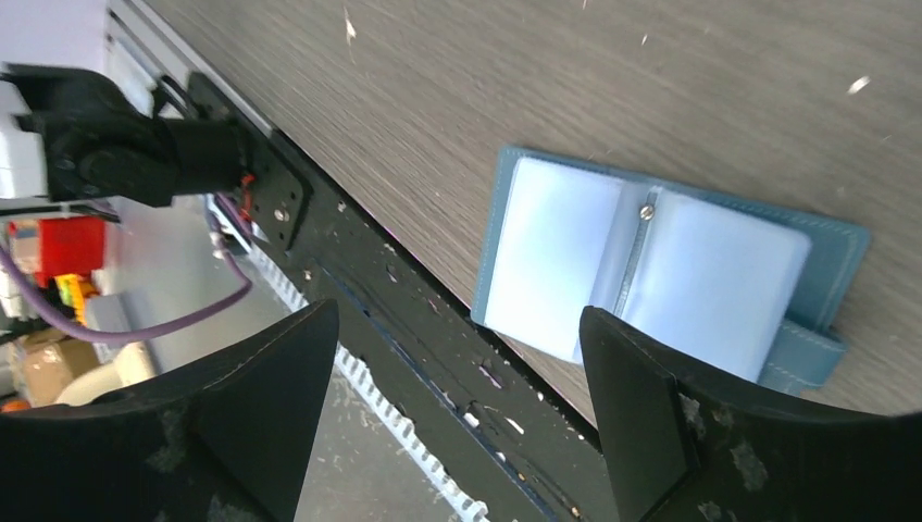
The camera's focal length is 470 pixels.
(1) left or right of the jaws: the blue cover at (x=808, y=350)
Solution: right
